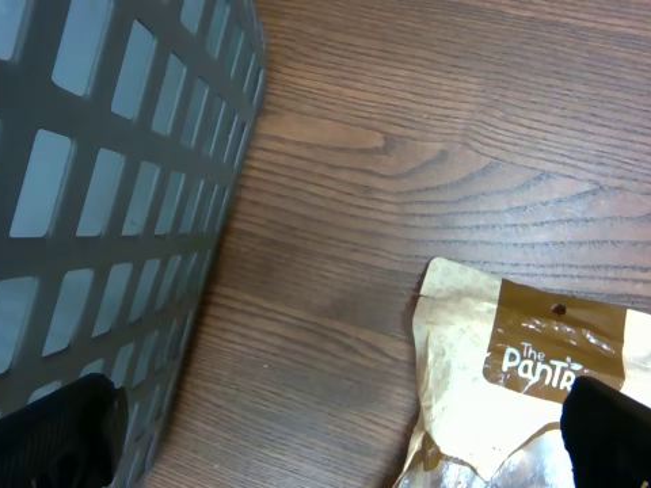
**Is point [625, 156] in excess of 540 millimeters from the lens? Answer yes or no.**
No

**what is distance between point [76, 309] and point [380, 26]**
Around 238 millimeters

**Give the depth of point [49, 239] relative to the camera.**
Around 120 millimeters

